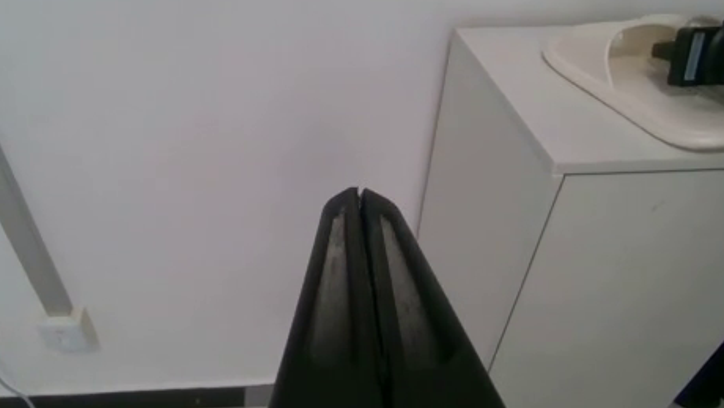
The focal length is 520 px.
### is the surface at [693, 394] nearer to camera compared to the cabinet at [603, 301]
no

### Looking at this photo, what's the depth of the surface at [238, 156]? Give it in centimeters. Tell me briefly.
The depth of the surface at [238, 156] is 69 cm.

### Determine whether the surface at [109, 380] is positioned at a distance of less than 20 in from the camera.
no

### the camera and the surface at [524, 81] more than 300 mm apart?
yes

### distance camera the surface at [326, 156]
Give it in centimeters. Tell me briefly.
Measured from the camera, the surface at [326, 156] is 71 cm away.

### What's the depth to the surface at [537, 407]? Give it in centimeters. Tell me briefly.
The surface at [537, 407] lies at roughly 60 cm from the camera.

